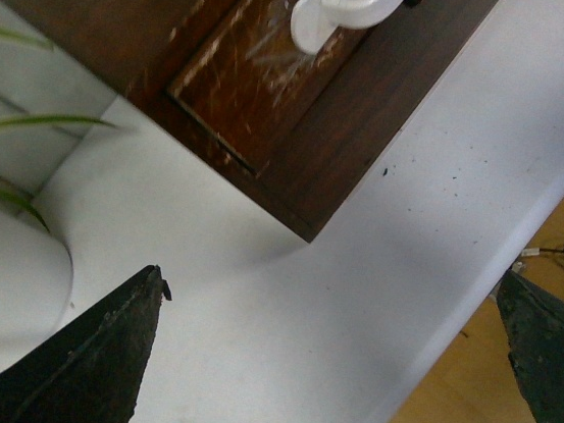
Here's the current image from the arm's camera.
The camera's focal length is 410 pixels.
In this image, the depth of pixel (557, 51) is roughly 0.307 metres.
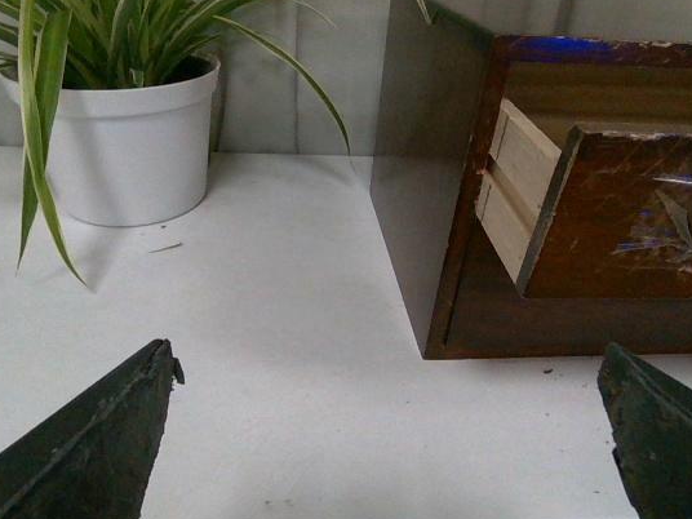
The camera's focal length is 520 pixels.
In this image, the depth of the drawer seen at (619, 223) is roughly 0.208 metres.
